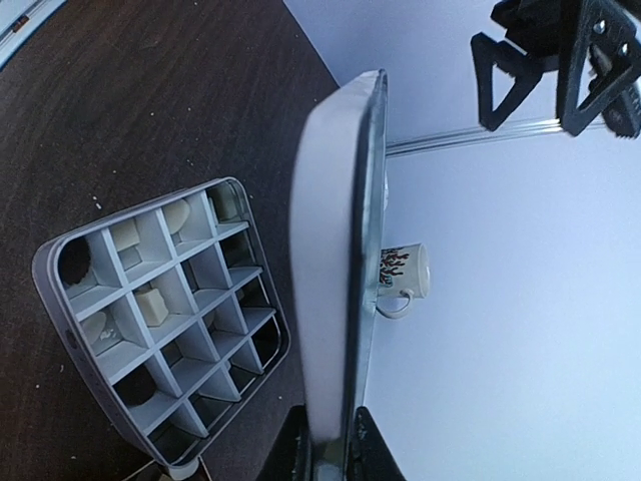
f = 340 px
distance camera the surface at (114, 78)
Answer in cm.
23.0
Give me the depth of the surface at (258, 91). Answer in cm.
41.7
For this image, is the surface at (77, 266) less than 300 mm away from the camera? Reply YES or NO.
YES
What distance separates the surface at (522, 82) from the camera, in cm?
22.2
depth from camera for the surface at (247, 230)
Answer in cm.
30.7
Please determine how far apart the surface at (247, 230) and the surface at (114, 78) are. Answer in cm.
18.6
